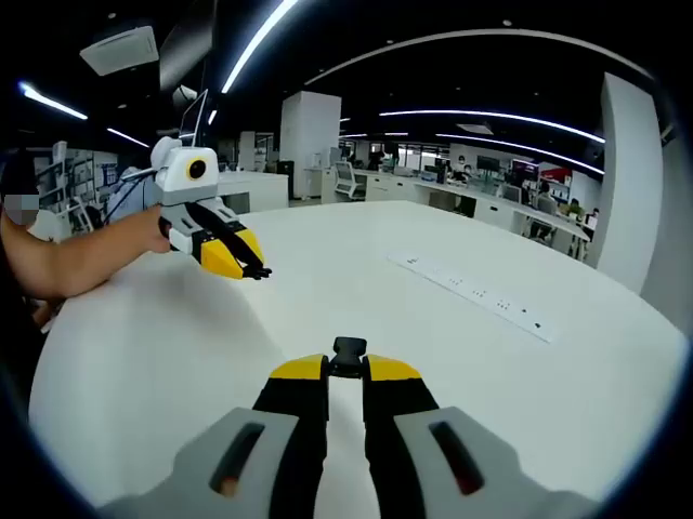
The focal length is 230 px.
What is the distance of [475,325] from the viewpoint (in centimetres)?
23.0

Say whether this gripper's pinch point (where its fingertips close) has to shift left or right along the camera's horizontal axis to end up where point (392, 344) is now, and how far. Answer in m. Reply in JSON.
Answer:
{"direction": "right", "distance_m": 0.034}

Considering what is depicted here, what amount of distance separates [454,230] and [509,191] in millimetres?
3200

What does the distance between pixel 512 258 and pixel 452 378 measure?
451 mm

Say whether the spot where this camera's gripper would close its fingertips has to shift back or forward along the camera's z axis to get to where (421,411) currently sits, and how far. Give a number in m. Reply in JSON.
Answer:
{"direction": "back", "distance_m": 0.065}

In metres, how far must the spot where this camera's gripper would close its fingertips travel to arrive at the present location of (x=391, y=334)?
0.100

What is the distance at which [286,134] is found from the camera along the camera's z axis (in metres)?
4.686

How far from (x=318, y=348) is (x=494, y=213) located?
2.253 m

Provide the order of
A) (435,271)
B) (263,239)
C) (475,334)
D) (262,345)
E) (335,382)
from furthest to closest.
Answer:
(263,239) → (435,271) → (475,334) → (262,345) → (335,382)

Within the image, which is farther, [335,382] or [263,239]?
[263,239]

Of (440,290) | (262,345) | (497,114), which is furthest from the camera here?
(497,114)

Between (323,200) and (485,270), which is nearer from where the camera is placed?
(485,270)

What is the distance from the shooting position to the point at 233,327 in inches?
8.11

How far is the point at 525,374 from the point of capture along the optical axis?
0.150m

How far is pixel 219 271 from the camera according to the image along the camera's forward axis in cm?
19.1

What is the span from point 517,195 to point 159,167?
3.882 m

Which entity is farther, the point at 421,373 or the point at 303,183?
the point at 303,183

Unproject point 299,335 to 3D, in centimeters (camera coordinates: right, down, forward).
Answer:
(-4.4, 7.5, 20.8)

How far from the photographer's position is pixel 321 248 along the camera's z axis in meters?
0.427

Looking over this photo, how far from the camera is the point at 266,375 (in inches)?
6.26

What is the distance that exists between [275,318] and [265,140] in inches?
242.28

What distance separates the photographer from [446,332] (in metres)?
0.221

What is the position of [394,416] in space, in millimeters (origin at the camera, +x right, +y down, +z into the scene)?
(16, 53, 61)

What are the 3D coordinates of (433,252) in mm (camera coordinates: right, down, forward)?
(182, -12, 449)

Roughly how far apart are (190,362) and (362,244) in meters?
0.370

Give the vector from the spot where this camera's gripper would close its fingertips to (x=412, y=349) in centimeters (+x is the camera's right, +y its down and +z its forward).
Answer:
(5.2, 3.2, 7.1)

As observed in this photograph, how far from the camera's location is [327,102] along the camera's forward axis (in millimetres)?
4285
